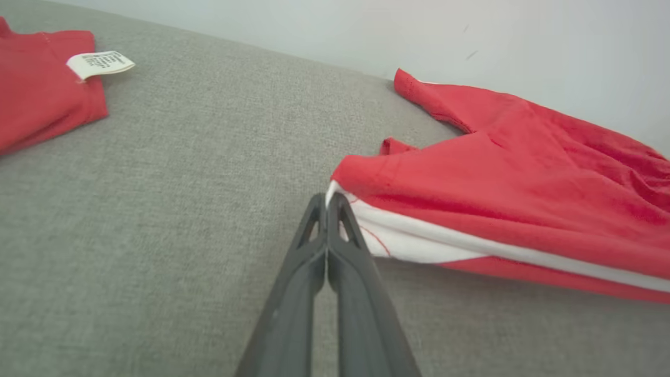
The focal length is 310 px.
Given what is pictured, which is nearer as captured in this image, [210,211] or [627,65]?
[210,211]

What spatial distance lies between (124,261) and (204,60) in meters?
0.164

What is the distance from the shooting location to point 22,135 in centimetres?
12.5

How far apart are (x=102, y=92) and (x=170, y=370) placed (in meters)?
0.148

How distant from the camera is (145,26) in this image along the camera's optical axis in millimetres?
244

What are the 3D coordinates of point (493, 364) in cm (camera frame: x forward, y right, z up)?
(13.4, 6.7, -7.5)

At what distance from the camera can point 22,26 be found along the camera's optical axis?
0.197 metres

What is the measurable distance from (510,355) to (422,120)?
17.1cm

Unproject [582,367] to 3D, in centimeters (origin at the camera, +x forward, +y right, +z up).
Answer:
(14.7, 11.7, -8.5)

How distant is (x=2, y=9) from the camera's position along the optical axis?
0.217 meters

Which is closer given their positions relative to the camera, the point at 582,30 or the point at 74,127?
the point at 74,127

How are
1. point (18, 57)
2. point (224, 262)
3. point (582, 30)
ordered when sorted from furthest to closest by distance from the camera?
point (582, 30) → point (18, 57) → point (224, 262)

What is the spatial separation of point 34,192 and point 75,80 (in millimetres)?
67

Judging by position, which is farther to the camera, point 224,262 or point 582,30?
point 582,30

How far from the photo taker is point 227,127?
0.175 metres

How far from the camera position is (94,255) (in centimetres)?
11.3

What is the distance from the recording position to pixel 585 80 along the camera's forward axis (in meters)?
0.499

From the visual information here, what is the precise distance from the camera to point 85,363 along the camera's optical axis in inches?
3.71

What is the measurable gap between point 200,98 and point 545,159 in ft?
0.860

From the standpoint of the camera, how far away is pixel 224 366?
0.346 feet

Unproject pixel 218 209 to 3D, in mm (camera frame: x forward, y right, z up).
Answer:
(140, -55, -10)

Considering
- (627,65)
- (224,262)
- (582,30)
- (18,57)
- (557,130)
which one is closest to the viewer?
(224,262)
